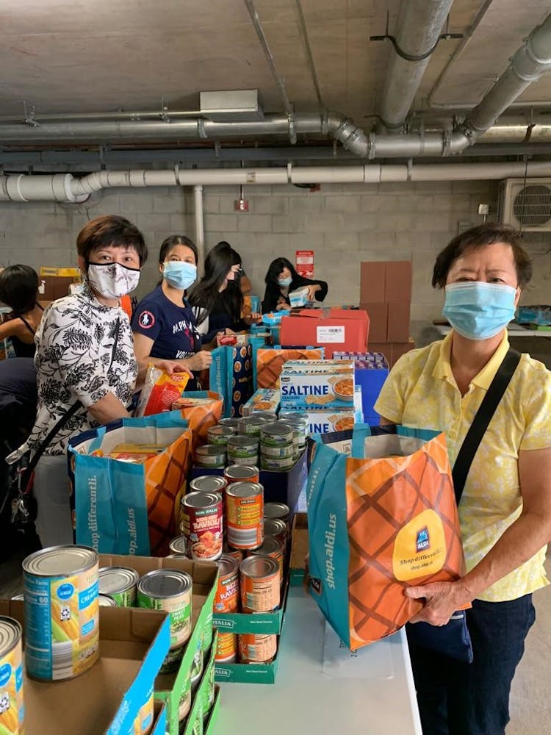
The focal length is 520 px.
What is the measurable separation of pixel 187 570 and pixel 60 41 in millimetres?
3892

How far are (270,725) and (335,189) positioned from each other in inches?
238

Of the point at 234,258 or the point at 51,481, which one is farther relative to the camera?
the point at 234,258

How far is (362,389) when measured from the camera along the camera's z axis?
2.48 m

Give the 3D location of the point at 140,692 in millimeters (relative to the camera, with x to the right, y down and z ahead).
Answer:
(-144, 346, 557)

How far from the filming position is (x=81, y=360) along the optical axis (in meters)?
1.66

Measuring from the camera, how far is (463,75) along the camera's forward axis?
4203mm

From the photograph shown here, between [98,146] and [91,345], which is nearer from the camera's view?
[91,345]

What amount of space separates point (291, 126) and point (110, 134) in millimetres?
1715

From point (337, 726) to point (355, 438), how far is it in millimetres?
532

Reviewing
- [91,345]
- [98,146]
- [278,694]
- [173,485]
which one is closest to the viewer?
[278,694]

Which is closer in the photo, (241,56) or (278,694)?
(278,694)

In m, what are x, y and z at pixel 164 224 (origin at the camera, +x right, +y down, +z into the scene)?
(-1.38, -1.79, 6.52)

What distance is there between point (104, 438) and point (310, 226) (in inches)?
213

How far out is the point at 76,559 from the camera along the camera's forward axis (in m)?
0.65

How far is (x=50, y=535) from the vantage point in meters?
1.75

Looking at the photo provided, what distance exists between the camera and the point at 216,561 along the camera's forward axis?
37.6 inches

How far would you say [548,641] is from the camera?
7.97ft

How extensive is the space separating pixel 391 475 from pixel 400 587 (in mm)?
222

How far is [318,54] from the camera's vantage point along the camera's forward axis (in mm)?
3727

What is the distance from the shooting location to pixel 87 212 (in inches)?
263

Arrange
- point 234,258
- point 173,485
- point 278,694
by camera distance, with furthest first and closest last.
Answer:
1. point 234,258
2. point 173,485
3. point 278,694

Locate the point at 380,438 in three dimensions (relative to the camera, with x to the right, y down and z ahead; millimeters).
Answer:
(237, 161, 1183)
